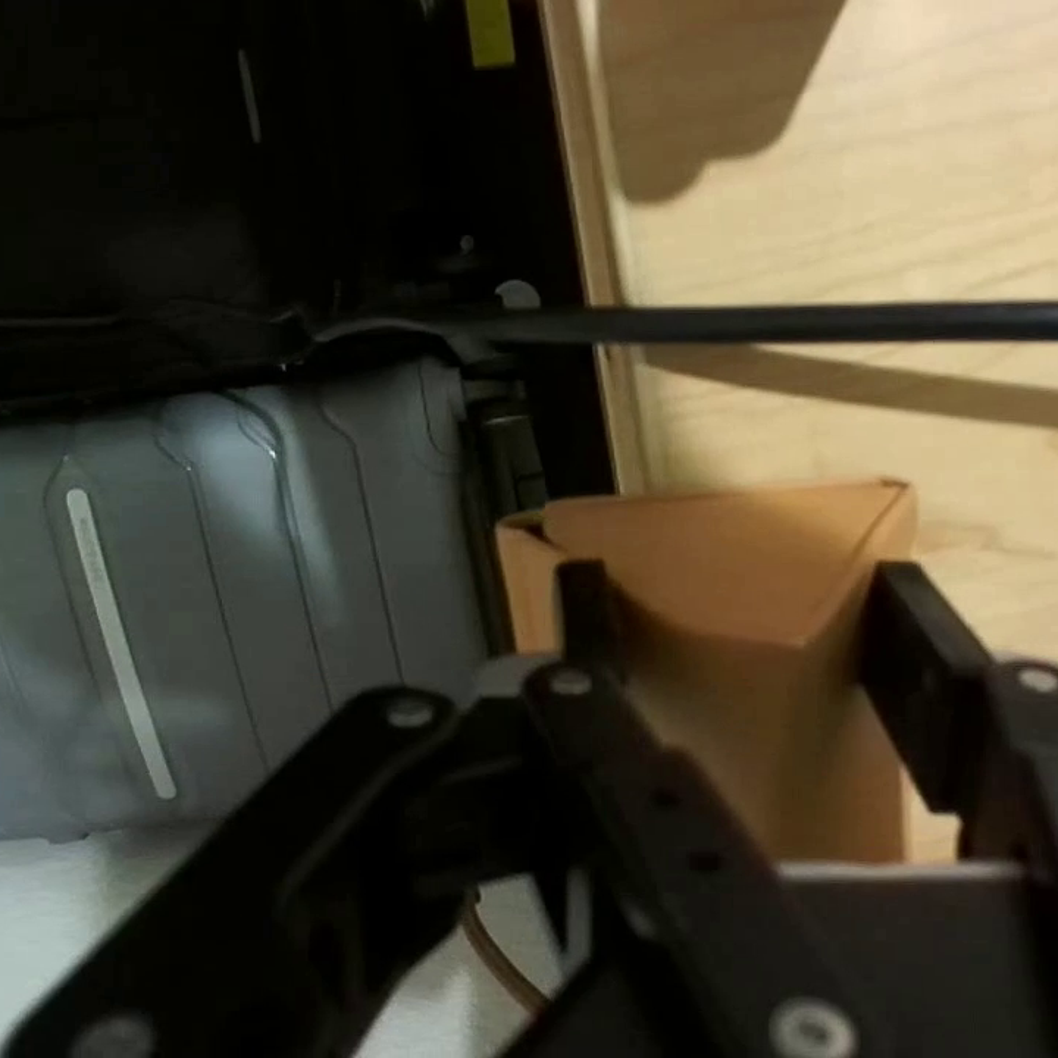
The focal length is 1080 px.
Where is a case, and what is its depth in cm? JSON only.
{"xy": [116, 585], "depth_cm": 77.7}
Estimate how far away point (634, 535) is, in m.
0.18
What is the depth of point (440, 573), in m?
0.79
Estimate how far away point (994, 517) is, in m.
0.20
